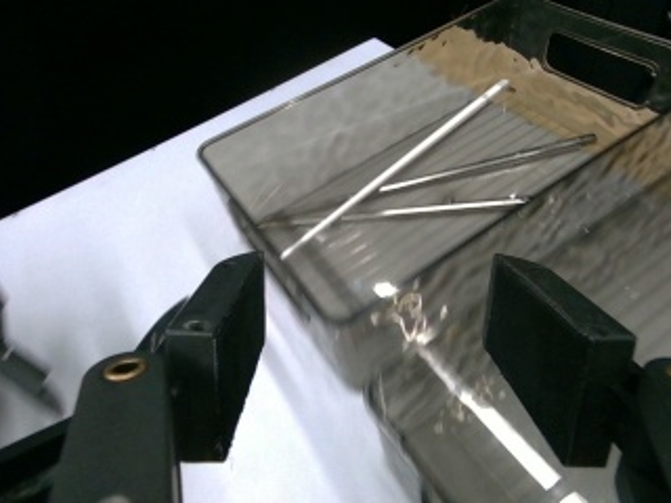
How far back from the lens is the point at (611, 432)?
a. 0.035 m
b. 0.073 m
b
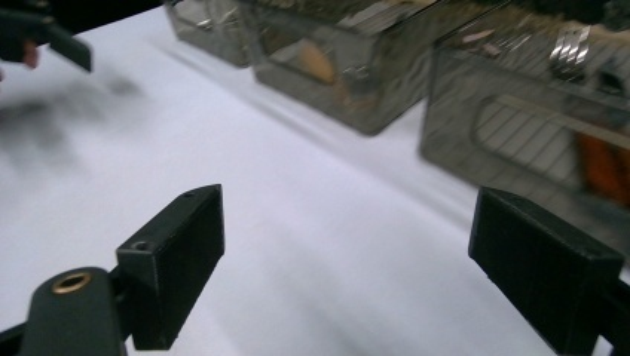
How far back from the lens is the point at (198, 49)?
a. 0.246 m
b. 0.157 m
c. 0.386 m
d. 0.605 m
c
